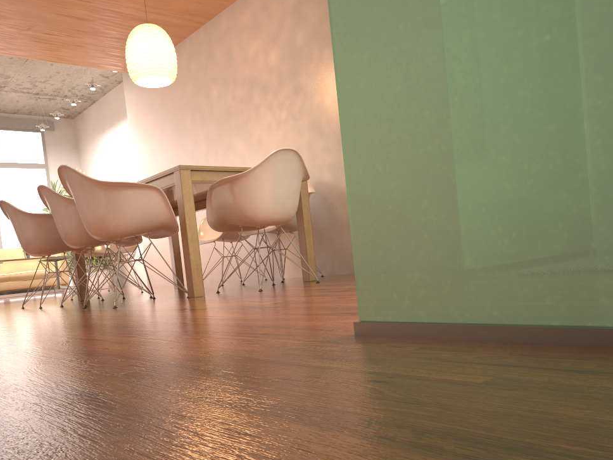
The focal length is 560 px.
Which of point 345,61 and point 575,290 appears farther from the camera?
point 345,61

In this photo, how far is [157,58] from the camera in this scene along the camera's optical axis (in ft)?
15.2

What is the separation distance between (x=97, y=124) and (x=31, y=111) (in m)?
1.29

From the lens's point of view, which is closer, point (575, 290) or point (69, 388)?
point (575, 290)

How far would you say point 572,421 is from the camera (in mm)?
484

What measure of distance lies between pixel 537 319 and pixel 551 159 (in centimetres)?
24

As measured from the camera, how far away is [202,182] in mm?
3560

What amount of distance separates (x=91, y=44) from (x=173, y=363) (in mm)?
6310

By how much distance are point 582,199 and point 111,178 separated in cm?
1021

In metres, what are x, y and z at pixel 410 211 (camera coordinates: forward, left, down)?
(1.04, -0.19, -0.03)

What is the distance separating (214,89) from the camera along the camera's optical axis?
6.23m

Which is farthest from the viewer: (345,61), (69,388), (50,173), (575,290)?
(50,173)

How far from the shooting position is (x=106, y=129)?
10.2 m

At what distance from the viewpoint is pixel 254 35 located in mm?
5657

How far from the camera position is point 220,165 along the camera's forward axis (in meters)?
6.23

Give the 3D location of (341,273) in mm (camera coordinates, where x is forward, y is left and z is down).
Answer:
(4882, -308, 381)

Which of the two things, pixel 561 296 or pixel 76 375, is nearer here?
pixel 561 296

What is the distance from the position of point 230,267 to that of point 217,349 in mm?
5091

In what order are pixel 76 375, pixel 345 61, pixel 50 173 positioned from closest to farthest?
1. pixel 76 375
2. pixel 345 61
3. pixel 50 173

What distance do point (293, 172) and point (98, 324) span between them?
1808mm

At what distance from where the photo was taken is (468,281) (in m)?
0.96

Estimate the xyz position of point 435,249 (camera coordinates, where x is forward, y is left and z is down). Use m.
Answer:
(1.01, -0.23, 0.04)

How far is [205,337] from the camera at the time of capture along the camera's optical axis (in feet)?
4.50
